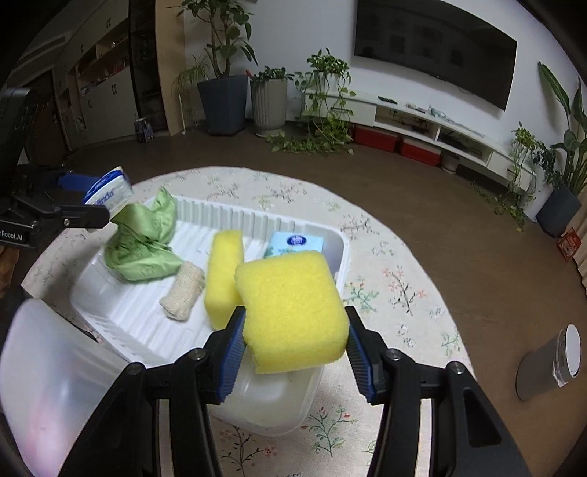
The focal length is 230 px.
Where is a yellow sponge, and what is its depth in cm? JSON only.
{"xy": [296, 321], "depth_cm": 10.1}
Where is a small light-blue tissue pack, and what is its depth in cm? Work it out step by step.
Location: (284, 242)
Edge pixels: (269, 244), (323, 239)
Size in pixels = √((323 − 269)² + (244 − 239)²) = 54 px
Actual size ≈ 5.4 cm
Depth = focal length × actual size / size in pixels = 230 × 5.4 / 54 = 23.0 cm
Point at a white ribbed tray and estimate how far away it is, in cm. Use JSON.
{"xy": [270, 404], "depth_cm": 14.3}
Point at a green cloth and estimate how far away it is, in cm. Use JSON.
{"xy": [137, 250], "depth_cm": 19.9}
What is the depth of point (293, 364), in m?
0.099
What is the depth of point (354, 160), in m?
1.399
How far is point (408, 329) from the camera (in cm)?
18.8
